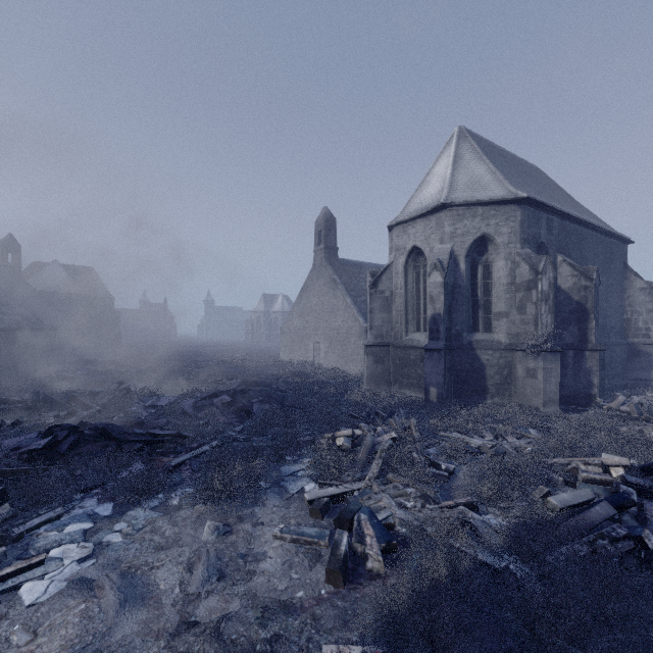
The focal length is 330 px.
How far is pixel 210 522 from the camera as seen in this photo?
4539 mm

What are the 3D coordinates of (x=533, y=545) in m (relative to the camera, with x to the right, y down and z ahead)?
(2.46, 2.60, 3.88)

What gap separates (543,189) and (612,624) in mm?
16926

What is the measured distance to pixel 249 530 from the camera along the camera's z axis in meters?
4.57

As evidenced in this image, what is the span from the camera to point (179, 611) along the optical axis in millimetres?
3277

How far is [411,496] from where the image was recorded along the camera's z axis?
17.6 ft

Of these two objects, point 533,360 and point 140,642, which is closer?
point 140,642

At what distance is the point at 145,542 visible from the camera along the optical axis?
432cm

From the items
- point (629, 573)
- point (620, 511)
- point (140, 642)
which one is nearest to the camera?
point (140, 642)

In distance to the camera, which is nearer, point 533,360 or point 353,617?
point 353,617

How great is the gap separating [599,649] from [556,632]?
288 millimetres

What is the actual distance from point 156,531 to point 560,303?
1485 cm

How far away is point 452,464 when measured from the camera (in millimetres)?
7020

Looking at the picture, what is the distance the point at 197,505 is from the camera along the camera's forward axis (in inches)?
190

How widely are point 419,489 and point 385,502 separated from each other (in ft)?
2.67

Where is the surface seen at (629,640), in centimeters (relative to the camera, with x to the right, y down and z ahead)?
(263, 273, 284)

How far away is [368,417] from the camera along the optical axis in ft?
29.8

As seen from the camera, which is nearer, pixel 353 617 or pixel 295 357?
pixel 353 617

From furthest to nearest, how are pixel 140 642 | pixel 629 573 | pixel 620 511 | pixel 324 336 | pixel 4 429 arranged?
pixel 324 336 → pixel 4 429 → pixel 620 511 → pixel 629 573 → pixel 140 642

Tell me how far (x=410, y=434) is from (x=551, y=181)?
17.4m

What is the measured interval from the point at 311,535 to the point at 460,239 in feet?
36.1

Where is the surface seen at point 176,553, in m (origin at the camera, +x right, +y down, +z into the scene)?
(-1.87, 2.82, 4.06)

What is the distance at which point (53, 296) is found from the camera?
42.6 metres
